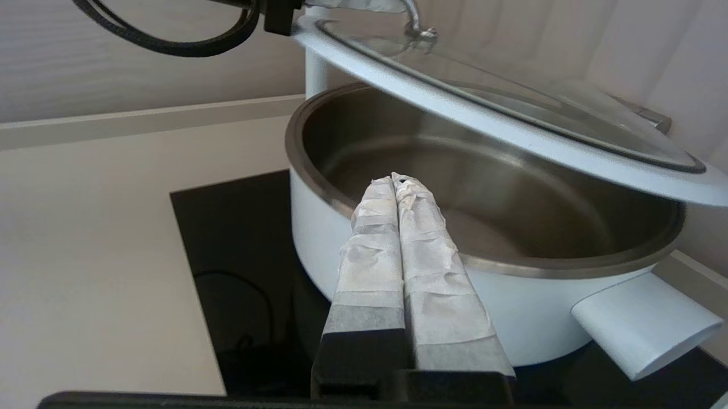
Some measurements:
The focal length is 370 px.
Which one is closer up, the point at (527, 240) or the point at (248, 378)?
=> point at (248, 378)
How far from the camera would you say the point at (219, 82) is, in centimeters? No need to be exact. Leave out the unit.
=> 58
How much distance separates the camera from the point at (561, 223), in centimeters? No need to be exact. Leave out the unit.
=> 38
